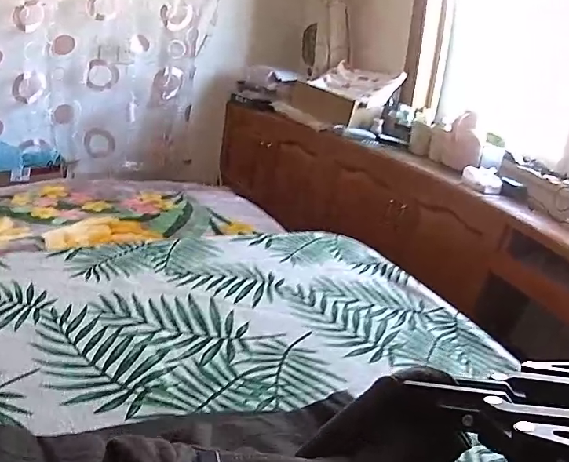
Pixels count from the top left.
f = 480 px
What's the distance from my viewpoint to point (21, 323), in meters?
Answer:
0.276 meters
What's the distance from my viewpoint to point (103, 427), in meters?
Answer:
0.215 meters
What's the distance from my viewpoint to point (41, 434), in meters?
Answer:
0.186 meters
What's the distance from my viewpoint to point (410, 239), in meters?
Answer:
1.501 meters
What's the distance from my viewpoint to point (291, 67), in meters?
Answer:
2.276 meters
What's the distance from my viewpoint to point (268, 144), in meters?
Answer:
1.996 meters
